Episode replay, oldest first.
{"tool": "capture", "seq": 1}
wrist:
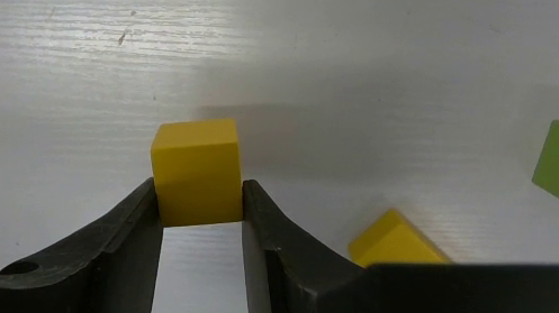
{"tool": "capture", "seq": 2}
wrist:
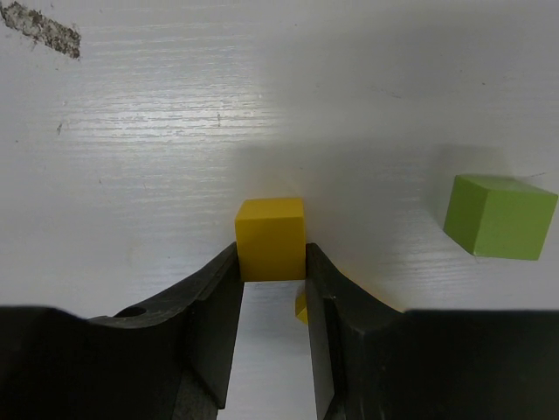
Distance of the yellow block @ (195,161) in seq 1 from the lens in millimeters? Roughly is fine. Relative to the camera, the yellow block @ (195,161) in seq 1 sits at a depth of 124 mm.
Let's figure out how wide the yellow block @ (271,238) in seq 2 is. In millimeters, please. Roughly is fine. To fit around the yellow block @ (271,238) in seq 2, the fingers should spread 25 mm.
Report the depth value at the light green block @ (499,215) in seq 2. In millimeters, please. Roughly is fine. Along the camera's viewing axis, the light green block @ (499,215) in seq 2 is 117 mm out.
